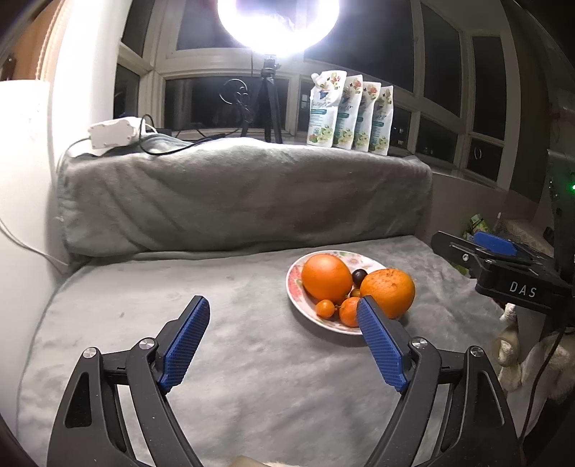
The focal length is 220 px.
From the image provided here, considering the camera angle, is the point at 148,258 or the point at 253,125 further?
the point at 253,125

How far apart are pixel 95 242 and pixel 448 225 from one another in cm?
94.9

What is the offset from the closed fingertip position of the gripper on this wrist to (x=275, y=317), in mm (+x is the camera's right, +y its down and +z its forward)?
(-10, 71, 152)

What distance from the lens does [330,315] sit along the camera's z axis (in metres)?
0.257

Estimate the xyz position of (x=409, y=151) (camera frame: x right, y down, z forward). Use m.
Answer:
(0.887, -0.617, 1.290)

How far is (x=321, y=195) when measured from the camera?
0.396 m

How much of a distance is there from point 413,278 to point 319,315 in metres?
0.230

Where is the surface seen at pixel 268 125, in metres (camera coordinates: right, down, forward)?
(-0.031, -0.246, 0.437)

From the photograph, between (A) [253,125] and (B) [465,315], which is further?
(A) [253,125]

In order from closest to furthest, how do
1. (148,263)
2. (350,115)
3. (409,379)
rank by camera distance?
(409,379)
(148,263)
(350,115)

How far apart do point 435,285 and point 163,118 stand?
1240mm

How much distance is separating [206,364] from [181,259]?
22.2 centimetres

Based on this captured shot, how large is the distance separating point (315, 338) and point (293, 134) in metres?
1.052

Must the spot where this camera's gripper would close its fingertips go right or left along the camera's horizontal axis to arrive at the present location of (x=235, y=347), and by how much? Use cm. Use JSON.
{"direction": "left", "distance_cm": 5.6}

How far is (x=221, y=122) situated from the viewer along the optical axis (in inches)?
39.32

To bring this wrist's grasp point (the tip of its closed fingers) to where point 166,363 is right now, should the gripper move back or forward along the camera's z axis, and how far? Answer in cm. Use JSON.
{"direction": "back", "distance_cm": 6.4}

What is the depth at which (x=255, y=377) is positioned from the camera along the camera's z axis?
7.93 inches

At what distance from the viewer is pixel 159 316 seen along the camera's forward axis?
256 millimetres

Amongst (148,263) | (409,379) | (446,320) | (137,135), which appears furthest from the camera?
(148,263)

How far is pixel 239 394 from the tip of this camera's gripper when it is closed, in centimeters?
14.0

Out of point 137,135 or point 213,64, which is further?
point 213,64

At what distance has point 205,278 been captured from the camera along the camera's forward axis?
33.9 cm

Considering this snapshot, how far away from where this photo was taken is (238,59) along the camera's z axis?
0.783 m

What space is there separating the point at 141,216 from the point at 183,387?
0.919 feet

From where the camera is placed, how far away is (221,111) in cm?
96.8

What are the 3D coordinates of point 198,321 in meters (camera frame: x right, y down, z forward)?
(-0.044, 0.043, 0.103)

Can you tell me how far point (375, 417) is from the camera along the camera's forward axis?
0.503 ft
